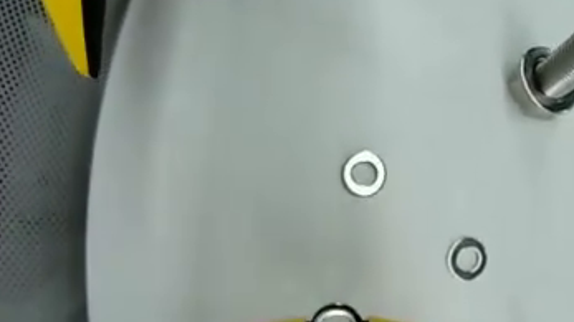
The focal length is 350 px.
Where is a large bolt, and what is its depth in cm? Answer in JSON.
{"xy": [546, 81], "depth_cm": 13.5}
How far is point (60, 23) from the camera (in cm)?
7.8
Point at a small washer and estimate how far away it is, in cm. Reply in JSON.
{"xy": [366, 159], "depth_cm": 15.5}
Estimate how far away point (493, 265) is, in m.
0.14
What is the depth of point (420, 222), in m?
0.15
